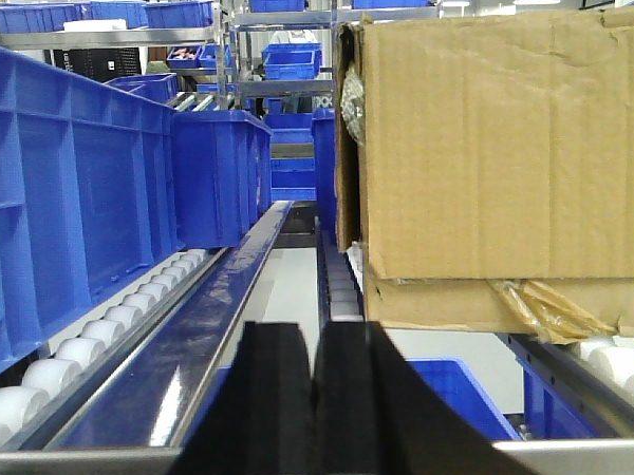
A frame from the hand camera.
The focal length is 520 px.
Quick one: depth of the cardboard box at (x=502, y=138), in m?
0.299

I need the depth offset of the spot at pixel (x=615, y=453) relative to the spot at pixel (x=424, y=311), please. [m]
-0.099

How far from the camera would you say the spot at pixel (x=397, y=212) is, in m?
0.316

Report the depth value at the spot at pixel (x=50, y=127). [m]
0.324

